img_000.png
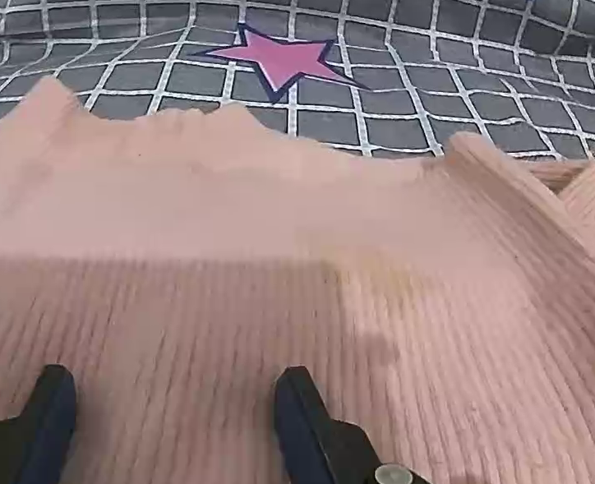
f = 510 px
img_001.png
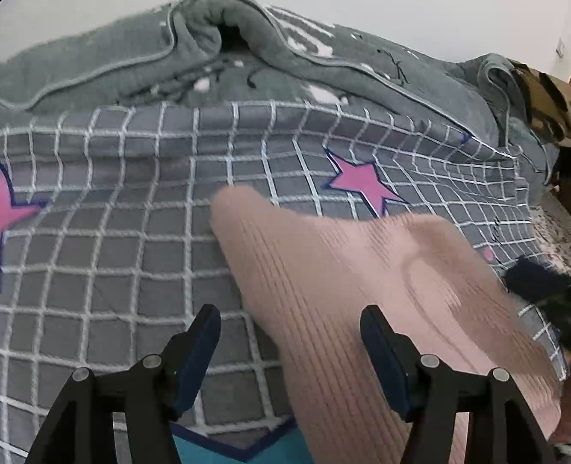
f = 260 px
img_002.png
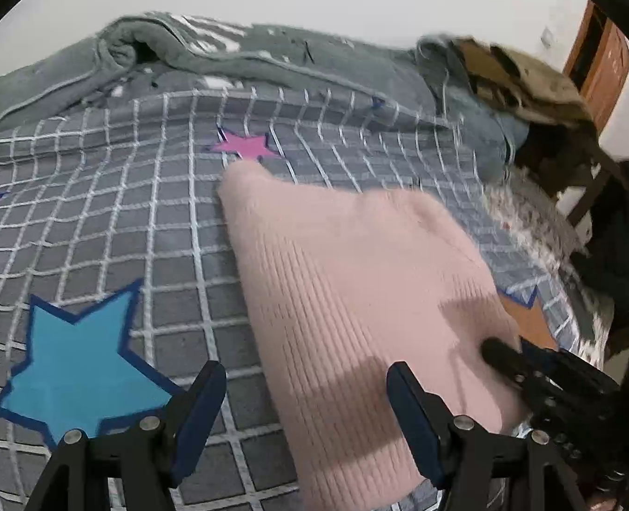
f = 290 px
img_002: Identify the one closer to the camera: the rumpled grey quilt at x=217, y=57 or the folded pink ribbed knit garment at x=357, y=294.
folded pink ribbed knit garment
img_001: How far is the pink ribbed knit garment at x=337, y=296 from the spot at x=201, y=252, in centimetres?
12.0
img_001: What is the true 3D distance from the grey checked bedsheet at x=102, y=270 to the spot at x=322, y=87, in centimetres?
33.0
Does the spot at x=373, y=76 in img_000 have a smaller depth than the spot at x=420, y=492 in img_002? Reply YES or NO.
NO
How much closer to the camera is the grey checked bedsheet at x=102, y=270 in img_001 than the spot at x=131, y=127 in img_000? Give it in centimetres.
6.9
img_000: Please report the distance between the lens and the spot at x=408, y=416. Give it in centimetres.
11.3
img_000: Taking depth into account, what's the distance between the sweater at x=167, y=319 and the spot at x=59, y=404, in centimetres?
4.4
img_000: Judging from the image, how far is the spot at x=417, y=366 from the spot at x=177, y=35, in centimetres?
33.8
